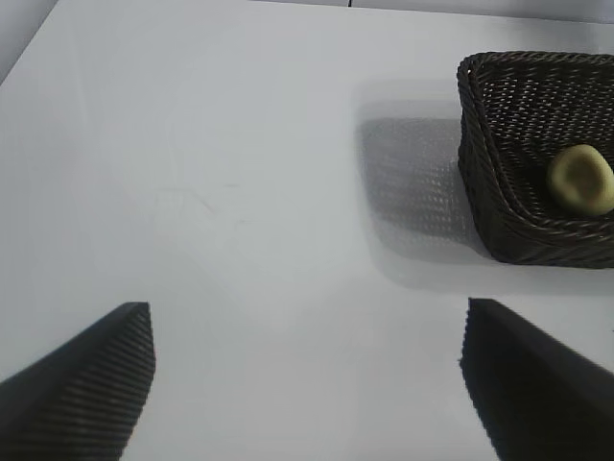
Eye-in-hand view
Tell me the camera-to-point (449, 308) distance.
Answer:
The camera is 396 millimeters from point (449, 308).
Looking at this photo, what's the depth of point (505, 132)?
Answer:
486 millimeters from the camera.
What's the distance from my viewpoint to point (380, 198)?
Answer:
It's roughly 465 millimeters from the lens.
